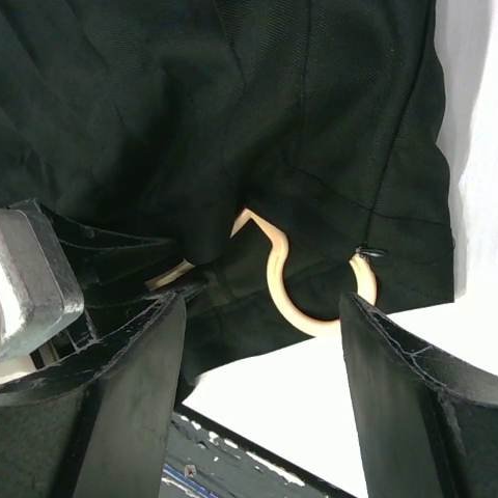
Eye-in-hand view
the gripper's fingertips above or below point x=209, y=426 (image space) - Above
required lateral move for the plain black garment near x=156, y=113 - Left
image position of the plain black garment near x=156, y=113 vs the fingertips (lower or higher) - Higher
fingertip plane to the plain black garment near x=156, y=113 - 137 mm
